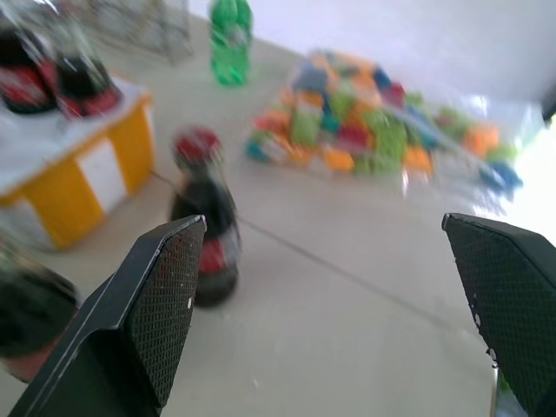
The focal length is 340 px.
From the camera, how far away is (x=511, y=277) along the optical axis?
72 mm

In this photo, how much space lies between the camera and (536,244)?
0.07 m

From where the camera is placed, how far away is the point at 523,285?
0.07 m

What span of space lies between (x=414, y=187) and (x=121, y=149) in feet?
1.17

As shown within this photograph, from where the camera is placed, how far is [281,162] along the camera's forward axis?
0.43 meters

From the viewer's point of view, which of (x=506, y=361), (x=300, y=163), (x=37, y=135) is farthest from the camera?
(x=300, y=163)

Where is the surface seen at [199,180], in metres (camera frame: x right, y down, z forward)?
(-0.046, -0.017, 0.210)

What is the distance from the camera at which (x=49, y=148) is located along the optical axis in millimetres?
280

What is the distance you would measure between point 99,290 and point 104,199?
0.31 metres

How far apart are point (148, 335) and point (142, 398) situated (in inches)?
0.51

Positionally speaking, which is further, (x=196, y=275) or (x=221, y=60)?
(x=221, y=60)

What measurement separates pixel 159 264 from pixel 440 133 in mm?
509

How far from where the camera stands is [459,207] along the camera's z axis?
1.446 ft

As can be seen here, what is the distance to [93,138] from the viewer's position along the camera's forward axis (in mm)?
296

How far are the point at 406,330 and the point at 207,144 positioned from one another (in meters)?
0.26

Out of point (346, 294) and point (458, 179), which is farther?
point (458, 179)

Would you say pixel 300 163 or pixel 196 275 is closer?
pixel 196 275

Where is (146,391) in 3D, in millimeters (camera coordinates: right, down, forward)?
(-24, 35, 64)

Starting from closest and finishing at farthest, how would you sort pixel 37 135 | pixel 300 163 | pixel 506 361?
pixel 506 361, pixel 37 135, pixel 300 163

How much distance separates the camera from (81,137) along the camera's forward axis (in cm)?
28.9

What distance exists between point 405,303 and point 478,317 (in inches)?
11.06

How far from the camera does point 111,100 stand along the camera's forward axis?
31.6cm

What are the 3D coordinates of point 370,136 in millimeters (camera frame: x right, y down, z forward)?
(128, -94, 455)
